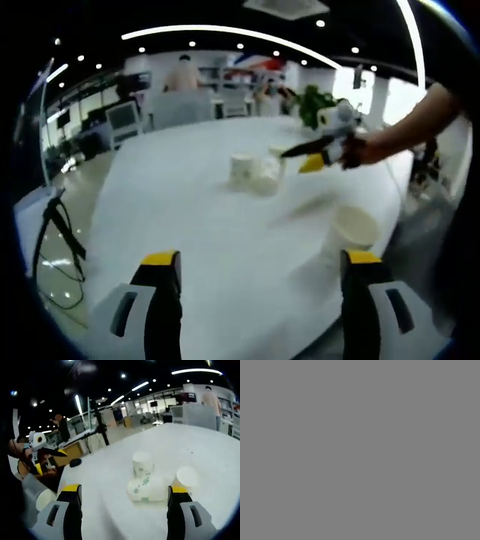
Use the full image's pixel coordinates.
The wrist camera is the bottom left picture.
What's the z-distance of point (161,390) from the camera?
Looks like 354.2 cm.
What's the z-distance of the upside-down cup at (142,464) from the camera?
Looks like 17.9 cm.
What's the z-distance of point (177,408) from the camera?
Looks like 124.8 cm.
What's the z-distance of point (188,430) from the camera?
Looks like 50.2 cm.
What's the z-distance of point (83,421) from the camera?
Looks like 481.7 cm.
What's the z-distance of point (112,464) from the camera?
Looks like 35.4 cm.
